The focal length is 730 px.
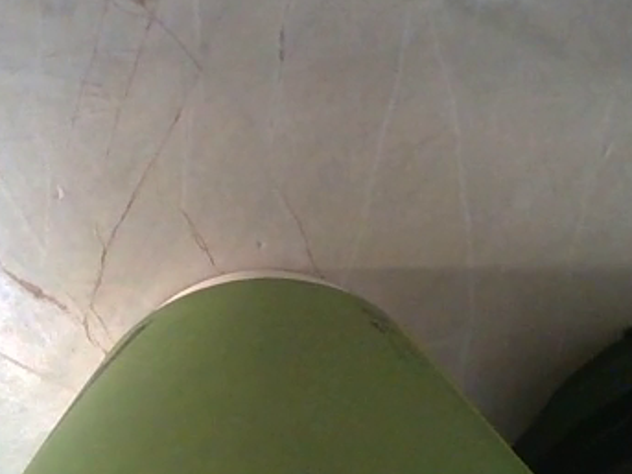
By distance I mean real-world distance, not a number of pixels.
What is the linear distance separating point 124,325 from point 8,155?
3.5cm

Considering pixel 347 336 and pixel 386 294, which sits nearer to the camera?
pixel 347 336

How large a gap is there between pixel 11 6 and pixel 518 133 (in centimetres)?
8.5

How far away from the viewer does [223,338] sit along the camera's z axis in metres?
0.102

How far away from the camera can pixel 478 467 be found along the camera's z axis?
7.6 cm

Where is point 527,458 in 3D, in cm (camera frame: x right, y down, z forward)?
(3.5, 3.7, 11.7)

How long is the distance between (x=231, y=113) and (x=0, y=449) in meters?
0.080

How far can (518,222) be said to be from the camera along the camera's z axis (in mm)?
132

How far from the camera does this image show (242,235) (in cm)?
12.9

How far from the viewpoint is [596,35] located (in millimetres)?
123

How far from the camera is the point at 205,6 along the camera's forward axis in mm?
118

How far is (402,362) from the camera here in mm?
105

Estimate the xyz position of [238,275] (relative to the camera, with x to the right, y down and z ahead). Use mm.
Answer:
(-14, 7, 130)

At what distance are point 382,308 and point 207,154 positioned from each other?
42 millimetres

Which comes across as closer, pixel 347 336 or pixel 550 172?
pixel 347 336

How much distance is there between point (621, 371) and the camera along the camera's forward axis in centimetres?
11.5

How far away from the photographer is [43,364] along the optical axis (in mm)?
133

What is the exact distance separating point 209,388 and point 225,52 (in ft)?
0.193

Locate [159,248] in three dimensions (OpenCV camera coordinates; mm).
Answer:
(-28, 2, 128)

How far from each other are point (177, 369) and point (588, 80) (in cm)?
8.4
